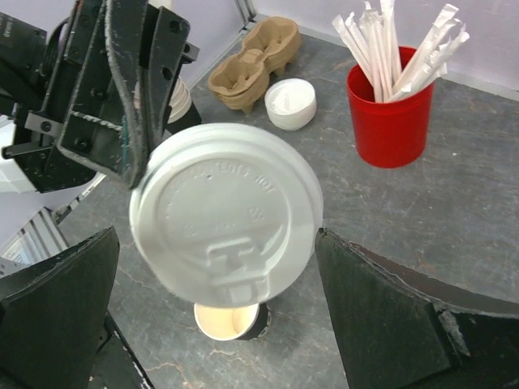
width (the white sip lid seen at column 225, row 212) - 0.08 m
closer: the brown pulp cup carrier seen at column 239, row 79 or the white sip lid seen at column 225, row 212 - the white sip lid
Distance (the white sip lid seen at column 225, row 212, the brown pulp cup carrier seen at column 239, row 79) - 0.64 m
